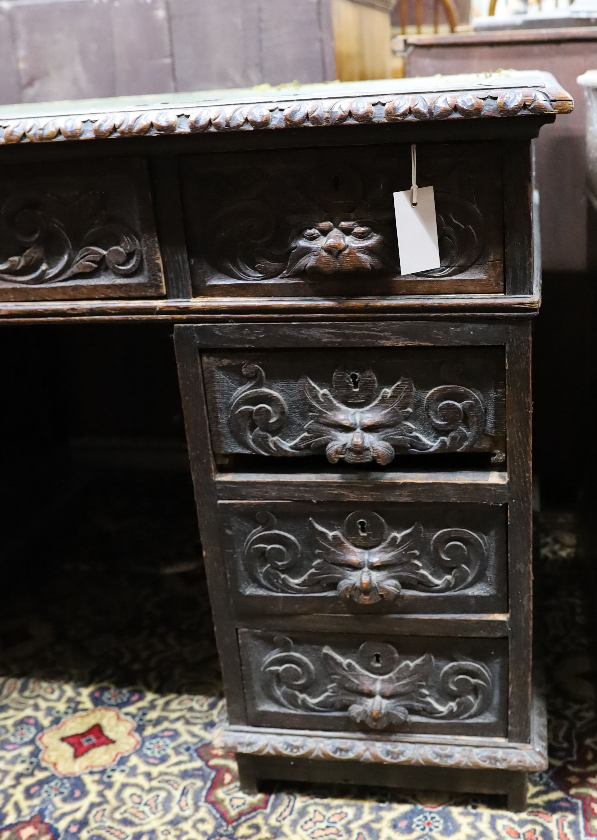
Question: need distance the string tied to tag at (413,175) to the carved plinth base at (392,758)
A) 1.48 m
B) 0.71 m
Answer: B

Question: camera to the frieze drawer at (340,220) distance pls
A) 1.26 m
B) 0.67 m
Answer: A

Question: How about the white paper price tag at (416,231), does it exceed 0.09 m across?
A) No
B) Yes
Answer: A

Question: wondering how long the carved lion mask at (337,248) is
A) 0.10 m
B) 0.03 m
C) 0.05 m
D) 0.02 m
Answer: A

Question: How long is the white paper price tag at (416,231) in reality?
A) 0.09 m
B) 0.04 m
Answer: A

